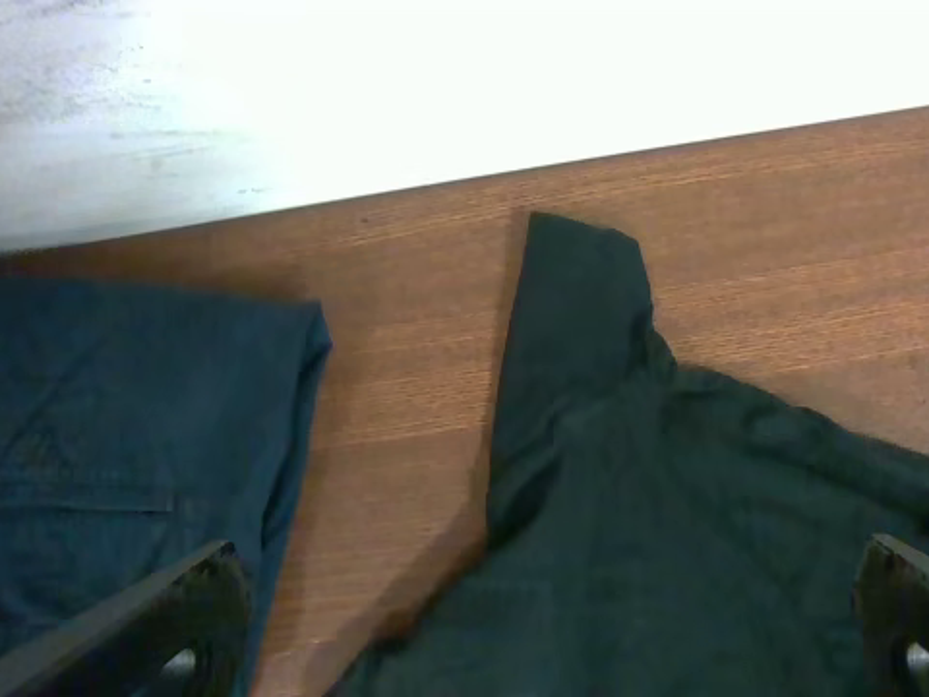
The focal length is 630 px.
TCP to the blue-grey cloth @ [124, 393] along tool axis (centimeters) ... 20.4
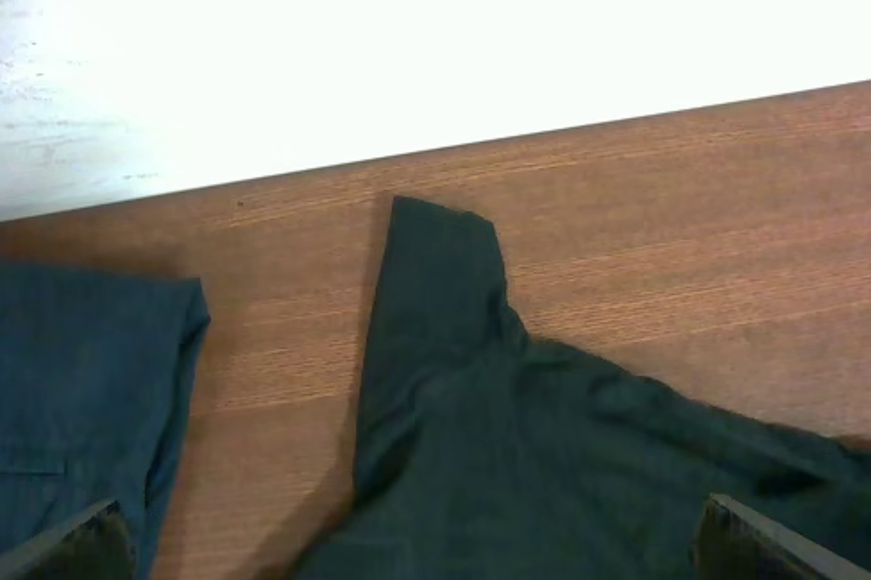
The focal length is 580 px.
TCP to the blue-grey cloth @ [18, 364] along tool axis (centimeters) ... 20.4
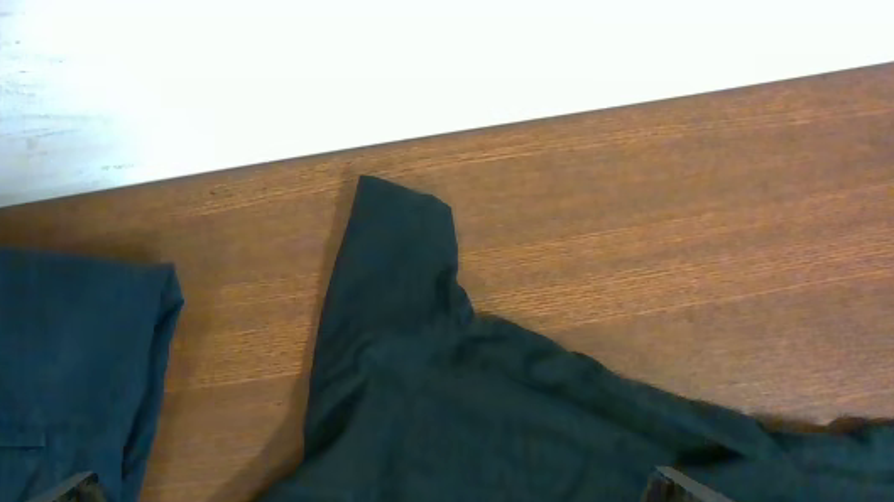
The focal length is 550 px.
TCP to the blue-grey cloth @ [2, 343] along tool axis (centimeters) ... 20.5
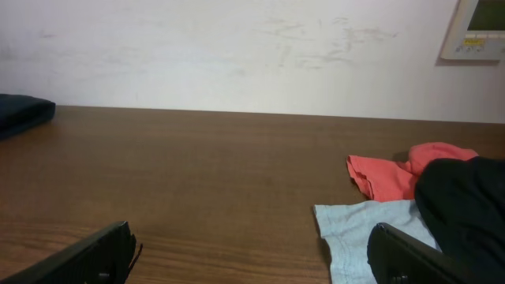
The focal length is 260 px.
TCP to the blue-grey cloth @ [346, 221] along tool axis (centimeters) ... 17.8
